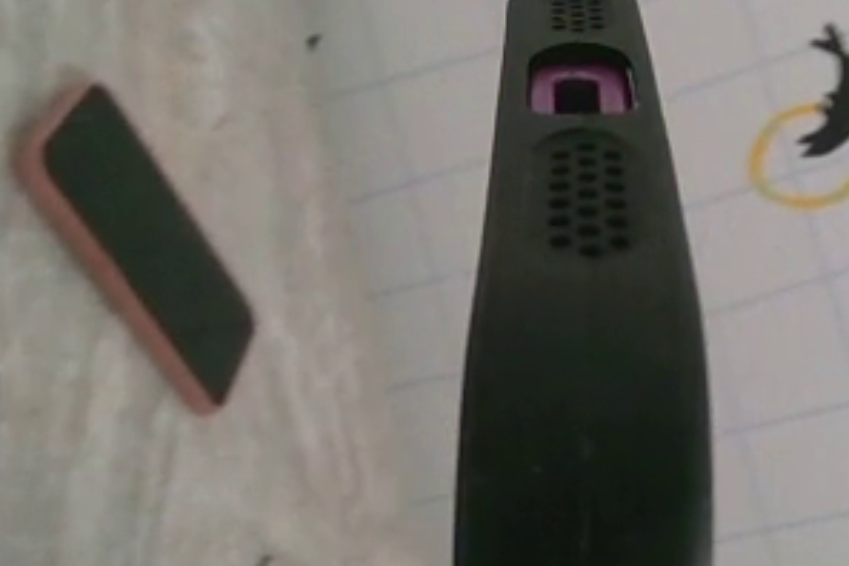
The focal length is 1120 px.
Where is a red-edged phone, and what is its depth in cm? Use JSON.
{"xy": [87, 170], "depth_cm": 46.0}
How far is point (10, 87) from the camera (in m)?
0.448
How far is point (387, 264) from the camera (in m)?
0.792
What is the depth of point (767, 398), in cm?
71.6
